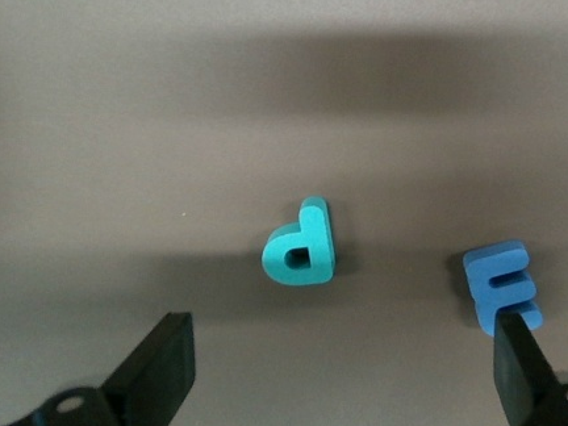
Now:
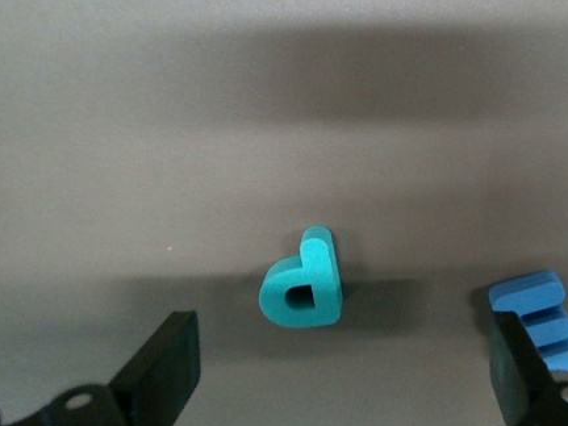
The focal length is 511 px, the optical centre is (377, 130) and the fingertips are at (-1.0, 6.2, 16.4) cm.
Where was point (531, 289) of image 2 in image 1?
[499, 255]
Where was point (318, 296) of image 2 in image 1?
[314, 257]
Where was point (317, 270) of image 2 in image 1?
[314, 235]
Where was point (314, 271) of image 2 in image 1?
[311, 235]
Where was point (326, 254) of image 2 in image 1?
[322, 221]
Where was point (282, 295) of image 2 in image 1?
[282, 255]
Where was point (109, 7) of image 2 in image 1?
[137, 1]
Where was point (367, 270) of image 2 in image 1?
[357, 235]
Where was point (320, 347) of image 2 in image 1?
[314, 300]
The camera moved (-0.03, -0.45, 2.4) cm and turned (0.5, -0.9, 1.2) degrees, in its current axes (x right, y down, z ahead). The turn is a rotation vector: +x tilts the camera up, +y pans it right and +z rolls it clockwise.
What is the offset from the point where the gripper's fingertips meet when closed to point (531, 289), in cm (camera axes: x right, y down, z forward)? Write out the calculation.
Same point in image 1: (499, 255)
Lens distortion: small
With the camera's turn undone = (499, 255) rotated by (-0.5, 0.9, -1.2) degrees = (510, 258)
Disparity in y = 258 - 289 = -31 px
Pixels from centre = 258 - 130 = 128 px
Depth = (focal length · move down - pixels from centre · move ahead) / disparity = (511 · (-0.45) - 128 · 2.4) / (-31) = (-229.95 - 307.2) / (-31) = -537.15 / (-31) = 17.3 cm
Right of the camera = (x - centre x) · depth / focal length = (531 - 377) · 17.3 / 511 = 5.2 cm
Down from the camera = (y - centre y) · depth / focal length = (289 - 130) · 17.3 / 511 = 5.4 cm
Offset = (right, down, depth) - fingertips = (5.2, 5.4, 17.3) - (-1.0, 6.2, 16.4) = (6.2, -0.8, 0.9) cm
Between the fingers? no
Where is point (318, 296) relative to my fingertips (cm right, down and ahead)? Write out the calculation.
Same point in image 1: (314, 257)
Lens distortion: small
With the camera's turn undone = (314, 257) rotated by (-0.5, 0.9, -1.2) degrees = (325, 263)
Disparity in y = 263 - 296 = -33 px
Pixels from centre = 263 - 130 = 133 px
Depth = (focal length · move down - pixels from centre · move ahead) / disparity = (511 · (-0.45) - 133 · 2.4) / (-33) = (-229.95 - 319.2) / (-33) = -549.15 / (-33) = 16.6 cm
Right of the camera = (x - centre x) · depth / focal length = (318 - 377) · 16.6 / 511 = -1.9 cm
Down from the camera = (y - centre y) · depth / focal length = (296 - 130) · 16.6 / 511 = 5.4 cm
Offset = (right, down, depth) - fingertips = (-1.9, 5.4, 16.6) - (-1.0, 6.2, 16.4) = (-0.9, -0.8, 0.2) cm
Between the fingers? yes
